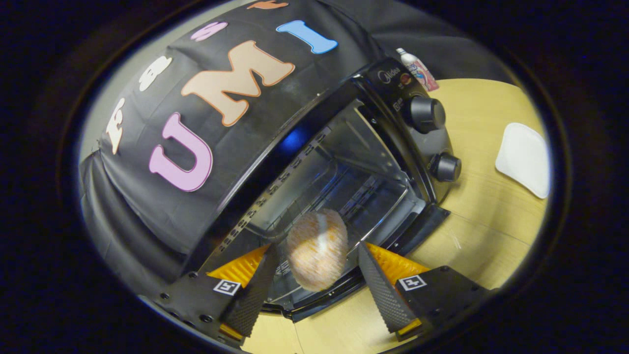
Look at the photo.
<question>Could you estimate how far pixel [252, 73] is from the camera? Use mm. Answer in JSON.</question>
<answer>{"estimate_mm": 409}</answer>
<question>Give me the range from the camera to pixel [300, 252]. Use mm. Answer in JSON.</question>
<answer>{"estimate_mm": 108}</answer>
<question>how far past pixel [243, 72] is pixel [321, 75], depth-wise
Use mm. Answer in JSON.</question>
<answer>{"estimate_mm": 98}</answer>
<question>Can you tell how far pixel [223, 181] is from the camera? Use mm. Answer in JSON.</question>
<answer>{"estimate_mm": 535}</answer>
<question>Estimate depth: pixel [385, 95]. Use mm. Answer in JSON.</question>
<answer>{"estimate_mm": 84}</answer>
